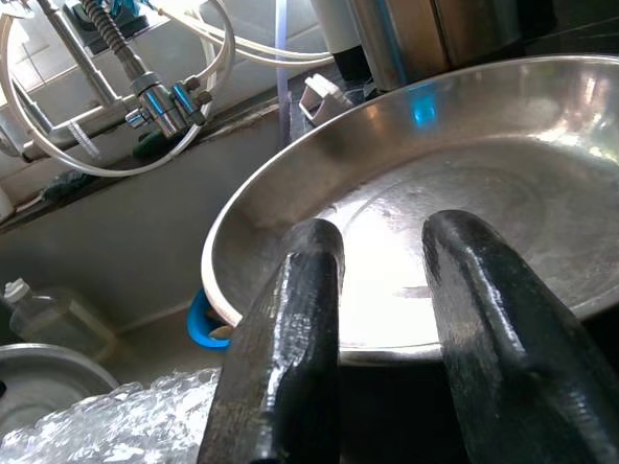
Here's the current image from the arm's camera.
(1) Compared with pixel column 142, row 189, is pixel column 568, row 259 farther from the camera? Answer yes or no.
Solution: no
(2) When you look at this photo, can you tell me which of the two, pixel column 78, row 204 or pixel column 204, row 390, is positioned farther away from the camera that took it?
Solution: Pixel column 78, row 204 lies farther out.
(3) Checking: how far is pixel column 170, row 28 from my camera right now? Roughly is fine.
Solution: Estimated at 483 mm.
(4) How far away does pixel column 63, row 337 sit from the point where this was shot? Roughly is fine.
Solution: About 586 mm from the camera.
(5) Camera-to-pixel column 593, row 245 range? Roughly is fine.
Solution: Approximately 144 mm.
